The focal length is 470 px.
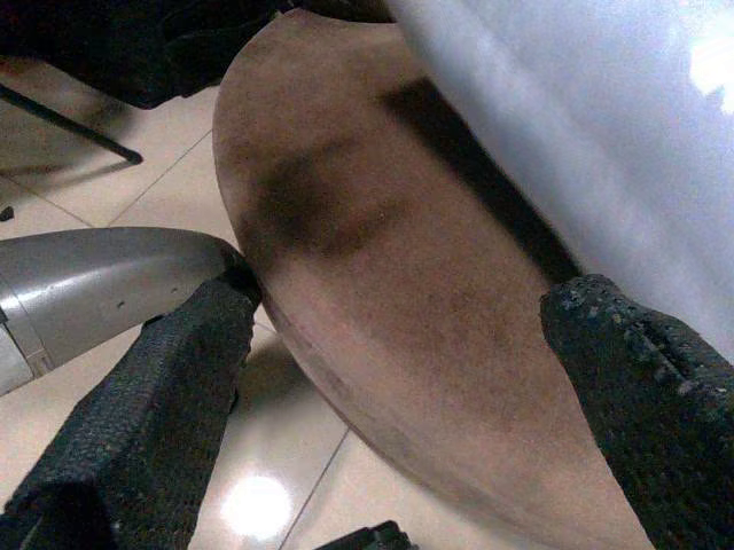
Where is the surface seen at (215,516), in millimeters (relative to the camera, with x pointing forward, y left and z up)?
(582, 189, -305)

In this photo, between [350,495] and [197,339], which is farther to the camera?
[350,495]

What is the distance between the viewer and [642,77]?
205 millimetres

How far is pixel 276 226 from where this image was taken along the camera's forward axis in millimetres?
391

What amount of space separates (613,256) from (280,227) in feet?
0.838

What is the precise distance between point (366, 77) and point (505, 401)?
333 mm

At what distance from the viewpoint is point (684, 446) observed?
62 millimetres

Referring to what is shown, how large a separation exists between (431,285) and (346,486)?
36.1 cm

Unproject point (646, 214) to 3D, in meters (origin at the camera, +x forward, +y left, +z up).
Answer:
(0.208, -0.126, 0.026)

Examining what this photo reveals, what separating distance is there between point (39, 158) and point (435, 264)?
2.916 ft

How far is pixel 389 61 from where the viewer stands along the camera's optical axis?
0.479 metres

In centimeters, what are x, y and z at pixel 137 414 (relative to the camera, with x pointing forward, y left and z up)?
(6.1, 3.0, -1.8)

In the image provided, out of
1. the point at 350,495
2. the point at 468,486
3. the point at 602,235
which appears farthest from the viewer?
the point at 350,495

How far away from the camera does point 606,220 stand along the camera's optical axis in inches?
8.74

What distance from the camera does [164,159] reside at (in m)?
0.887

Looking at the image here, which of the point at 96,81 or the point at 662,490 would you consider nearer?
the point at 662,490

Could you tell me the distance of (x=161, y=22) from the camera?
0.840 metres

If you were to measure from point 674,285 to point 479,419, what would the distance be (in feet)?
0.544

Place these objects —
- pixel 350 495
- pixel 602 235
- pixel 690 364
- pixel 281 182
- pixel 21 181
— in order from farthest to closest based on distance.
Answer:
pixel 21 181
pixel 350 495
pixel 281 182
pixel 602 235
pixel 690 364

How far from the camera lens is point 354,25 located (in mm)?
517

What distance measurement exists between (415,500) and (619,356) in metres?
0.582

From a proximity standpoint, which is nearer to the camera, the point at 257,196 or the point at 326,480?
the point at 257,196

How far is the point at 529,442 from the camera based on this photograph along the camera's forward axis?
1.028 feet
